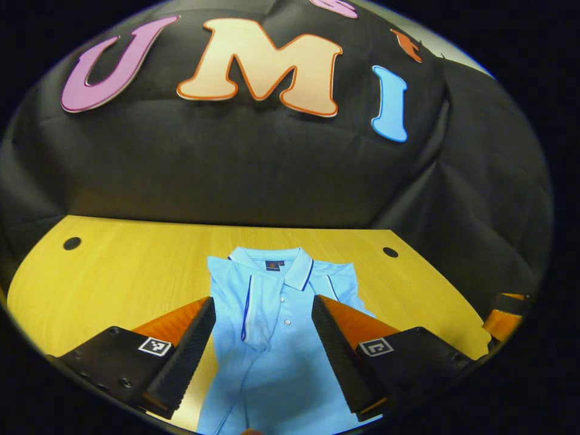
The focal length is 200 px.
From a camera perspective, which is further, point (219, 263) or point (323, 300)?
point (219, 263)

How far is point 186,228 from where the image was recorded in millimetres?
396

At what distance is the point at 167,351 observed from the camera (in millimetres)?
51

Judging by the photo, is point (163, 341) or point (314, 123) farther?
point (314, 123)

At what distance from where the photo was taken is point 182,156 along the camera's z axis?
0.32 metres

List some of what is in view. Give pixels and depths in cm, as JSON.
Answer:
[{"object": "yellow wooden table", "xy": [122, 278], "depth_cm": 21.4}, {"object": "light blue polo shirt", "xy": [273, 362], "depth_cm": 17.2}]

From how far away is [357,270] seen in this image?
0.39 meters

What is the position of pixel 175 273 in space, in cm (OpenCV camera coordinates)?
(-18.9, 10.8, 26.9)

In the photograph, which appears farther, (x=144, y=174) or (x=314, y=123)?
(x=314, y=123)

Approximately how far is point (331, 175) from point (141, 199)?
455 millimetres

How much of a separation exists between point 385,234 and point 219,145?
1.897ft

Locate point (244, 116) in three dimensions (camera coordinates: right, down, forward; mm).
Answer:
(-80, -220, 317)

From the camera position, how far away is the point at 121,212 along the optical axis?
331mm

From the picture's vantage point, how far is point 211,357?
6.24 inches

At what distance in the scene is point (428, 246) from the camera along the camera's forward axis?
2.096 ft

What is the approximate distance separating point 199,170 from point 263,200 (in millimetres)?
166

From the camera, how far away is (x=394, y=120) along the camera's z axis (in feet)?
1.38

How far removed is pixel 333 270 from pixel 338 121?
366mm
